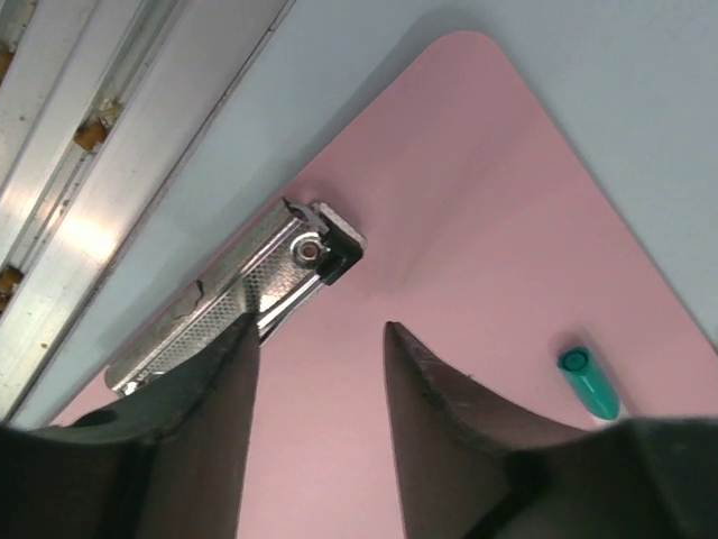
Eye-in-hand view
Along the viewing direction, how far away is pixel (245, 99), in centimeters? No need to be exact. 12
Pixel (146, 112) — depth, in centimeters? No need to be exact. 14
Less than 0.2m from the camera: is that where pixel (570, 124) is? Yes
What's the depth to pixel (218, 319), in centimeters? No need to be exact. 15
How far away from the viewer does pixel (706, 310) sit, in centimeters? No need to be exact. 18
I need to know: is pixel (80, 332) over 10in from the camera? No
